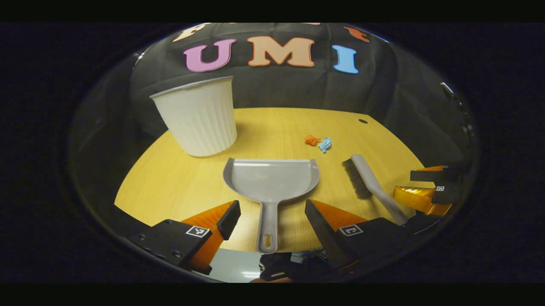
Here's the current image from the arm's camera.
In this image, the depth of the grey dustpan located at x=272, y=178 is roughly twenty-eight centimetres.
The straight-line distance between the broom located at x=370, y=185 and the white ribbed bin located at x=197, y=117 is thirty-nine centimetres.
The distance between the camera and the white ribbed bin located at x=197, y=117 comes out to twenty-five centimetres.
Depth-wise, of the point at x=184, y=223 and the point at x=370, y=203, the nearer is the point at x=184, y=223.
